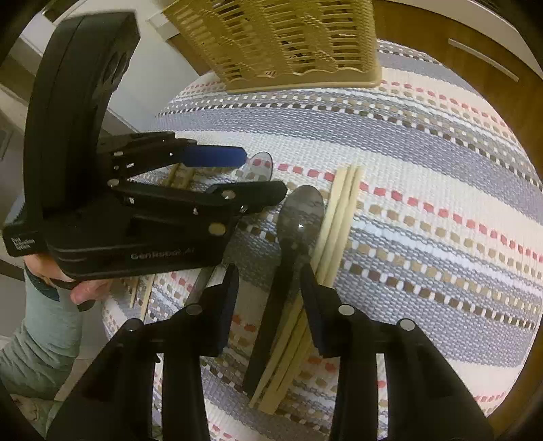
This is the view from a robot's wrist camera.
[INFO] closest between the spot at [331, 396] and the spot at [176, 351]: the spot at [176, 351]
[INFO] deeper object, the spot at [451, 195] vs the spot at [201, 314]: the spot at [451, 195]
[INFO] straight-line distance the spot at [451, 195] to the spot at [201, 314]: 17 centimetres
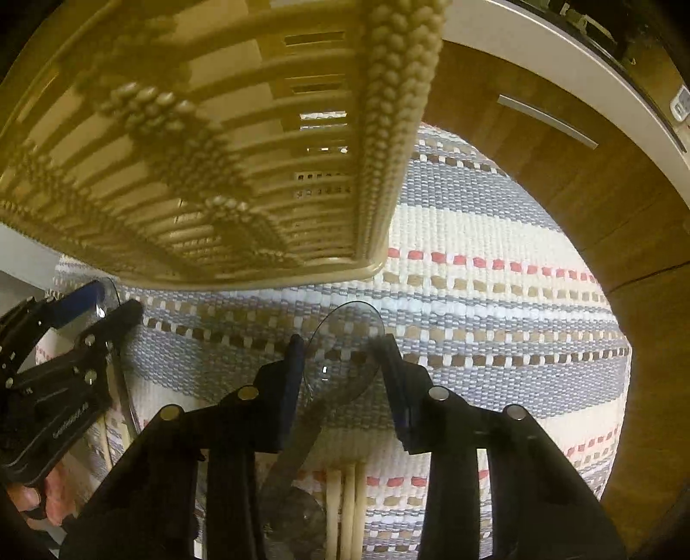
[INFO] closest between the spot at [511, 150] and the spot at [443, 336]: the spot at [443, 336]
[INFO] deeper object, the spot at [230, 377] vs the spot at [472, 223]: the spot at [472, 223]
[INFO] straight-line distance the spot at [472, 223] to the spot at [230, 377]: 20 centimetres
